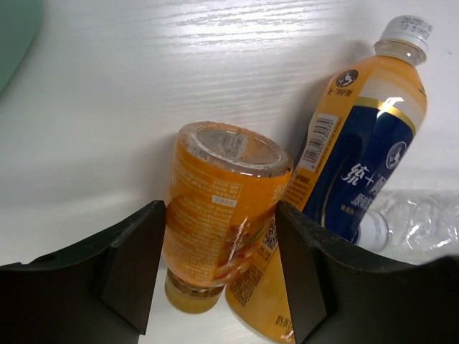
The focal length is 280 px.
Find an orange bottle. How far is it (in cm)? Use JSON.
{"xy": [216, 180], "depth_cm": 12.5}
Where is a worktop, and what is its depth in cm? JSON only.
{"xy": [144, 86], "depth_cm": 17.7}
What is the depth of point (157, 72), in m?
0.176
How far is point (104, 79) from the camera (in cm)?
17.0
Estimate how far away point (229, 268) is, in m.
0.150
